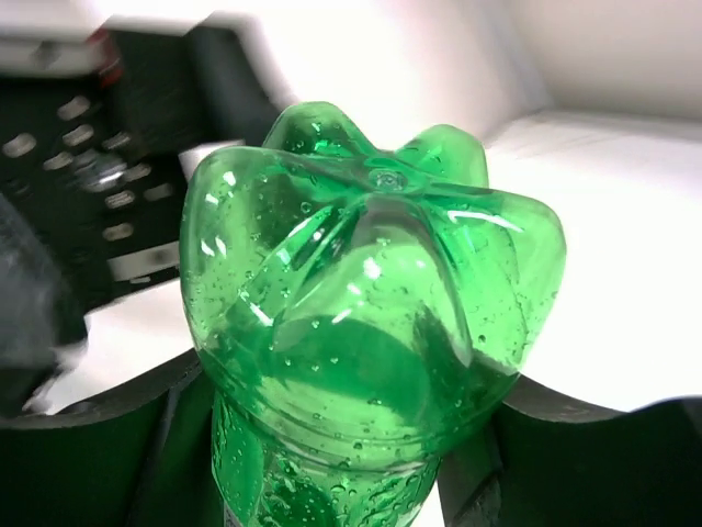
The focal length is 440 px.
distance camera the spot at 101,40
In this image, the depth of the spot at 101,40 is roughly 17 cm.
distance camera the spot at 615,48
In this image, the depth of the spot at 615,48 is roughly 61 cm.
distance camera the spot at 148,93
In this image, the depth of the spot at 148,93 is roughly 18 cm.
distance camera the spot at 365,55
In this image, the depth of the spot at 365,55 is roughly 75 cm.
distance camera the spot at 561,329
In this image, the depth of the spot at 561,329 is roughly 51 cm.
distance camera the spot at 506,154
In this image, the depth of the spot at 506,154 is roughly 80 cm.
